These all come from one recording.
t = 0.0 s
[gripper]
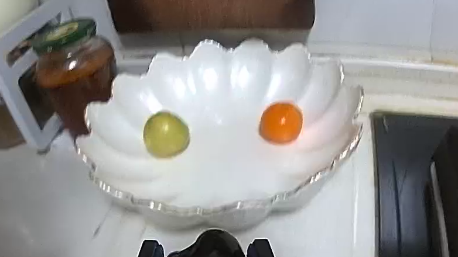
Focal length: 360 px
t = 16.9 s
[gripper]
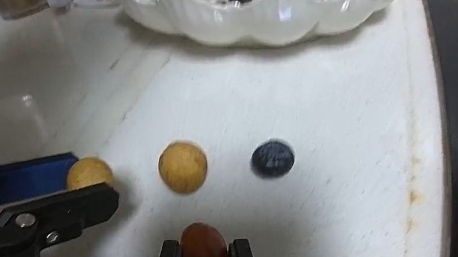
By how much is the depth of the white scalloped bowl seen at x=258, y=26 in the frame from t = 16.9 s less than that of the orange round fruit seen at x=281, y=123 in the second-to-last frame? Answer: 14.0 centimetres
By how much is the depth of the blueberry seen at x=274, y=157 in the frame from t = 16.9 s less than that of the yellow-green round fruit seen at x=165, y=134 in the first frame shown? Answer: 17.8 centimetres
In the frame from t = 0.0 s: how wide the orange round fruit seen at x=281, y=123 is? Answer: 4.5 centimetres
